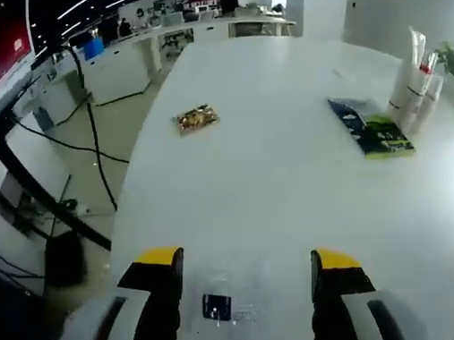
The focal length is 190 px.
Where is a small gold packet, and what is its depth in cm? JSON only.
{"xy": [196, 118], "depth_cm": 28.5}
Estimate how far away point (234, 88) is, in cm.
35.6
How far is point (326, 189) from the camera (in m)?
0.19
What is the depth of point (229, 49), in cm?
60.6
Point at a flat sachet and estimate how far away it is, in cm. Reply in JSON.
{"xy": [371, 127], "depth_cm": 25.7}
